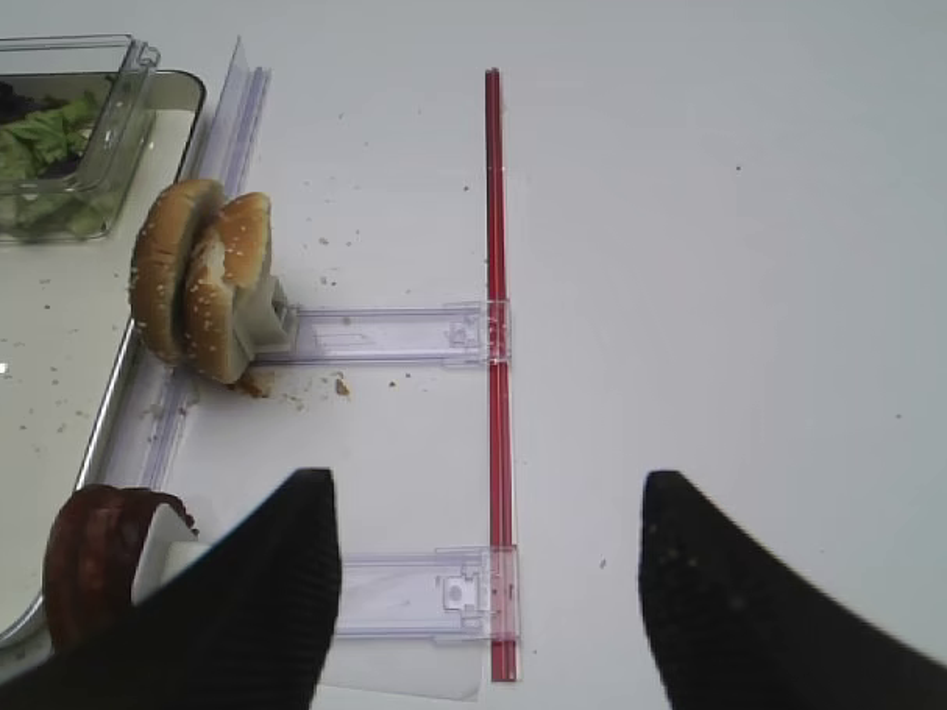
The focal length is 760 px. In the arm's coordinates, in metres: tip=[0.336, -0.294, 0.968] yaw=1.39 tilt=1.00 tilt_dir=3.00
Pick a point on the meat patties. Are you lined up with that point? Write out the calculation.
Meat patties: at (102, 564)
Going straight down, the gripper lands: below the picture
Error right in the picture ≈ -0.146 m
Error up in the picture ≈ 0.047 m
Picture right, in the arm's axes = (cos(yaw), sin(yaw)) = (cos(1.39), sin(1.39)) = (0.180, 0.984)
Picture up, in the arm's axes = (-sin(yaw), cos(yaw)) = (-0.984, 0.180)
Move = error right × picture right + error up × picture up = -0.146 × (0.180, 0.984) + 0.047 × (-0.984, 0.180) = (-0.073, -0.135) m
New position = tip + move = (0.336, -0.294) + (-0.073, -0.135) = (0.263, -0.429) m
Length of the move = √((-0.073)² + (-0.135)²) = 0.153 m
Lined up (within 0.02 m)? 0.153 ≥ 0.02, so no
